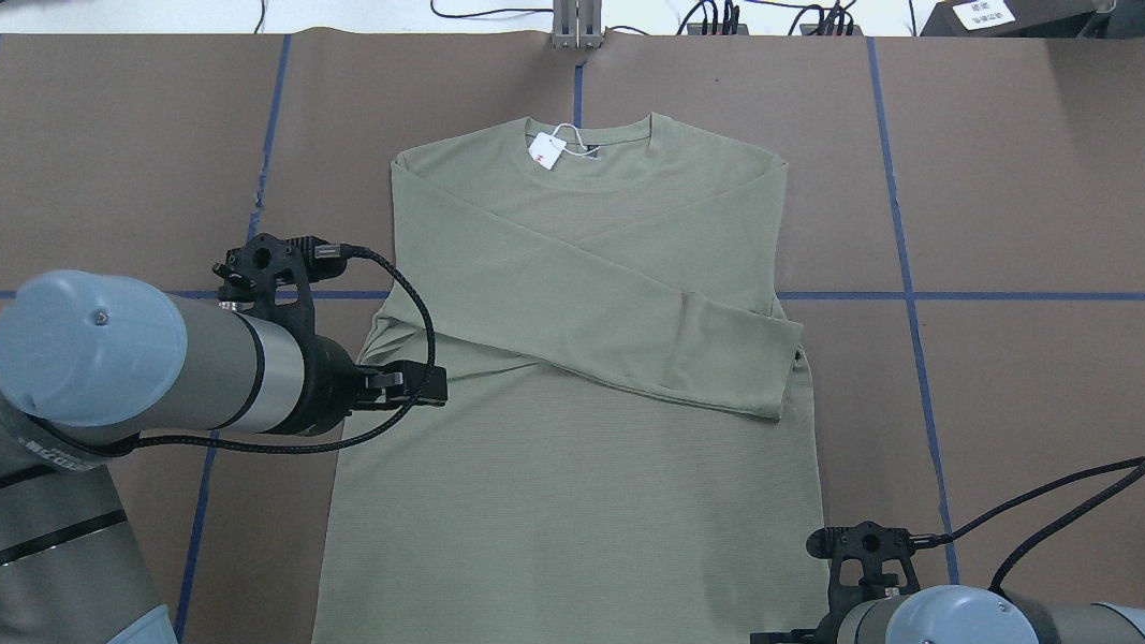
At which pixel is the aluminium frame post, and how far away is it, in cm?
(576, 24), 99.1 cm
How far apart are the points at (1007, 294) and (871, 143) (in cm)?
26.0
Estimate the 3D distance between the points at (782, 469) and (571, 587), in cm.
26.3
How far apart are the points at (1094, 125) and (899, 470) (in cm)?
56.8
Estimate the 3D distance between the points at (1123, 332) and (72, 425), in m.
1.031
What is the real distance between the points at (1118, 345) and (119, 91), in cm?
129.8
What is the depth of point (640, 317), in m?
0.882
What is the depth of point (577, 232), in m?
0.927
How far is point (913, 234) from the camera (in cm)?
93.3
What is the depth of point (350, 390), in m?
0.537
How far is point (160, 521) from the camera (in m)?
0.799
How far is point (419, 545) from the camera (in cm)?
79.2
